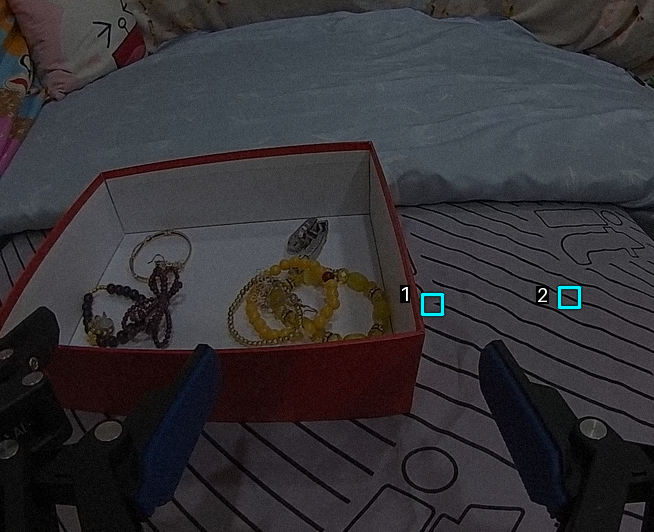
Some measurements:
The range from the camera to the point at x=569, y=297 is 0.235 m.
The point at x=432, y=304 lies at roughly 0.243 m from the camera.
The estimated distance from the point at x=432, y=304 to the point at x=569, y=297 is 0.100 m.
